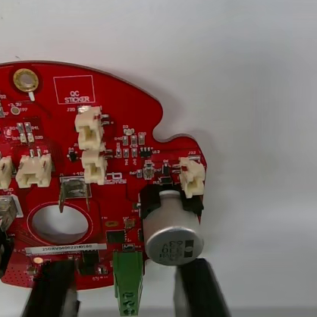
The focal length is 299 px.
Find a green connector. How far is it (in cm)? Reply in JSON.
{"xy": [128, 284], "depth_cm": 9.7}
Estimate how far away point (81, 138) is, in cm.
7.2
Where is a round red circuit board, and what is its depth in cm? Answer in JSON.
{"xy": [67, 174], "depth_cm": 8.6}
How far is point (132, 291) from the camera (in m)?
0.10
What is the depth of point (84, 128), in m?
0.07
